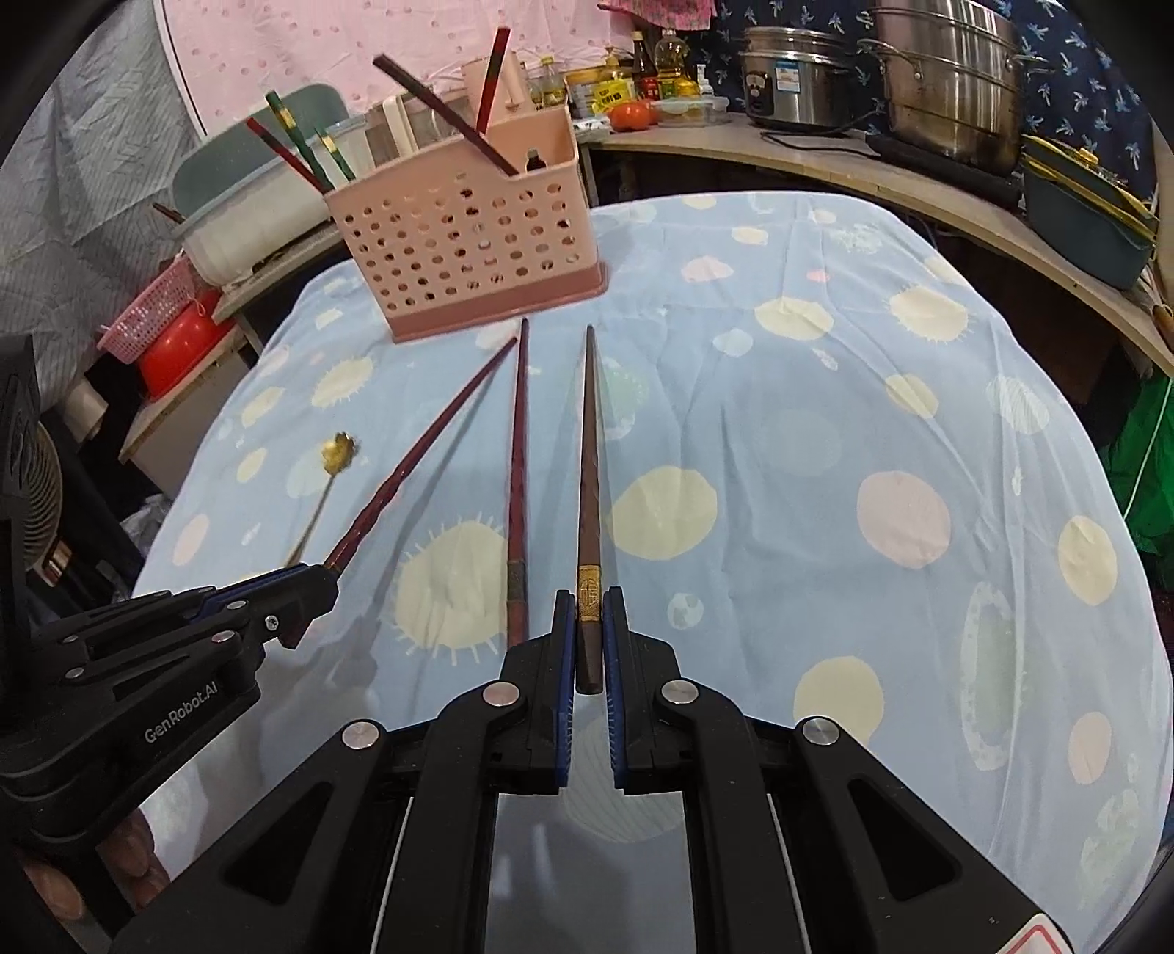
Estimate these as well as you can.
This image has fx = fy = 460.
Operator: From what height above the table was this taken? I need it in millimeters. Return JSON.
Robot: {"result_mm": 157}
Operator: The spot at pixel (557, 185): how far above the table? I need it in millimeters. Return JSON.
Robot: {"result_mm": 87}
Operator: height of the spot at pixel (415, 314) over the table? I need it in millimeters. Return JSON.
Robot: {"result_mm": 17}
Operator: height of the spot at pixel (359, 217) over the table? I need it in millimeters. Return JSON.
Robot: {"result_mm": 112}
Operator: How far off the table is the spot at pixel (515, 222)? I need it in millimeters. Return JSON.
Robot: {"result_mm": 68}
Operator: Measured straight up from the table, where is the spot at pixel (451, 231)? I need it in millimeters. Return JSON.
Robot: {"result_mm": 75}
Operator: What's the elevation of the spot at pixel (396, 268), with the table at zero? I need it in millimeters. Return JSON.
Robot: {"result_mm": 61}
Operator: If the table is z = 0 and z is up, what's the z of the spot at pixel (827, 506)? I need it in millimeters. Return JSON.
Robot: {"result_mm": 0}
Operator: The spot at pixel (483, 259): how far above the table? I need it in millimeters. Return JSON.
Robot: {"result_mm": 47}
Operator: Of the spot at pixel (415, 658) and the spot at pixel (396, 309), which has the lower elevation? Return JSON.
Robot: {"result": "spot at pixel (415, 658)"}
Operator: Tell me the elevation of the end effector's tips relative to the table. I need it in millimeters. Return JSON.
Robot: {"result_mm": 35}
